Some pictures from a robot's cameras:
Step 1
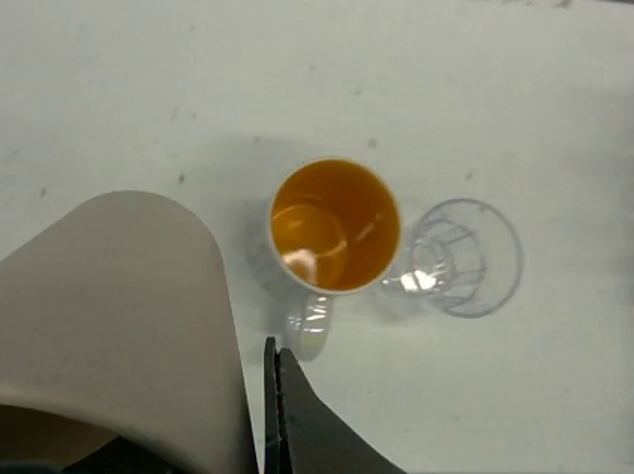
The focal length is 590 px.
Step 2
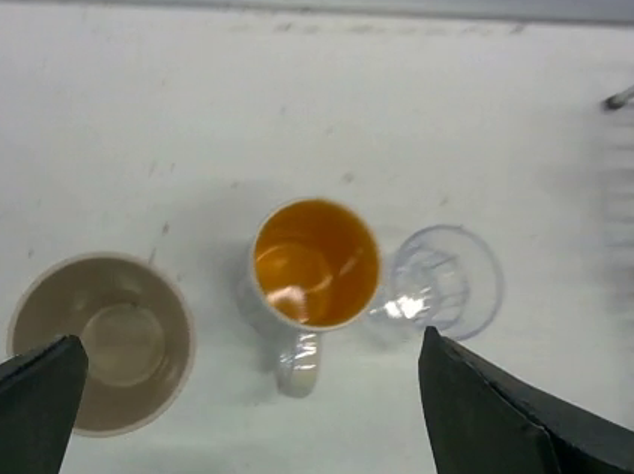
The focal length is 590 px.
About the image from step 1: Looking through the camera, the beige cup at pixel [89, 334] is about 4 inches away.
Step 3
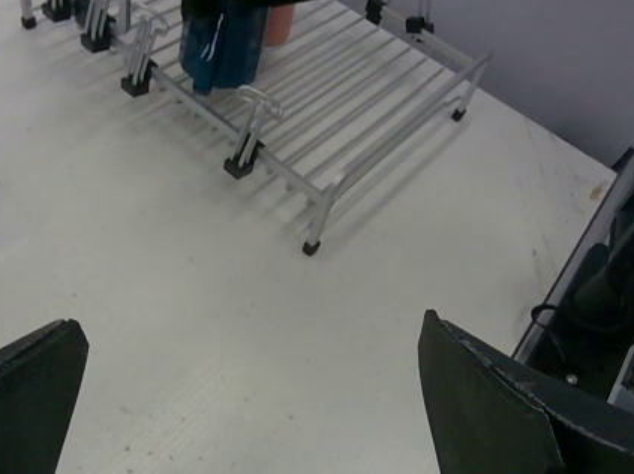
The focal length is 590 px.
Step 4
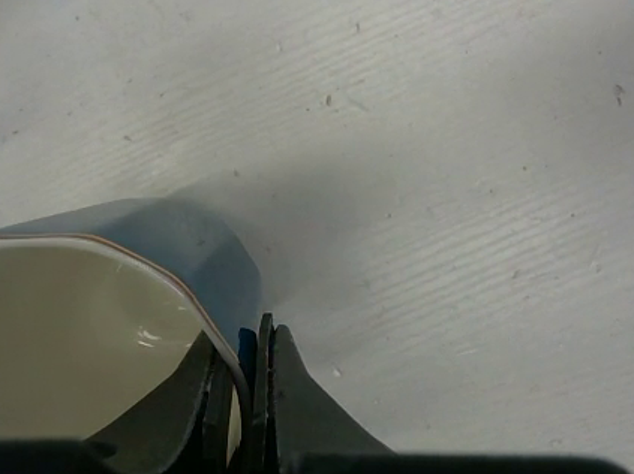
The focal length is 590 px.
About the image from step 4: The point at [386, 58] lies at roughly 8 inches from the camera.
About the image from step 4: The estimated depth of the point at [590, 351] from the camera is 9 inches.
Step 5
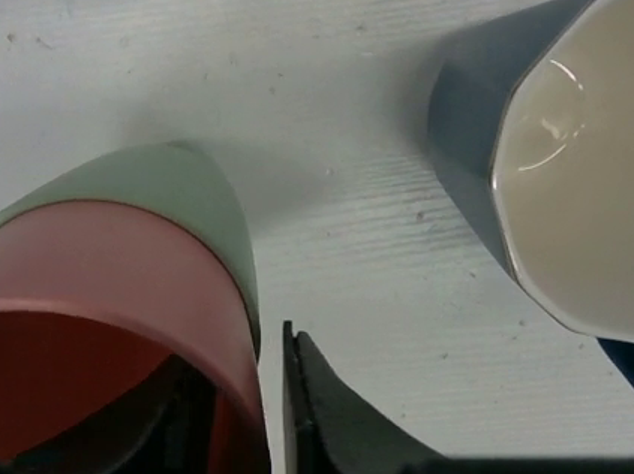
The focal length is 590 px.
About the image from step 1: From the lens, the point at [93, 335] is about 4 inches away.
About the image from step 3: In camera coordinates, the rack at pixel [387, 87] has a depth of 28 inches.
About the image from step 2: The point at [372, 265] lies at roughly 15 inches from the camera.
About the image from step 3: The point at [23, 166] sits 20 inches from the camera.
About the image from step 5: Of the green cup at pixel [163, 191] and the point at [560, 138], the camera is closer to the green cup at pixel [163, 191].
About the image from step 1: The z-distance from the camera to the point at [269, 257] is 19 inches.
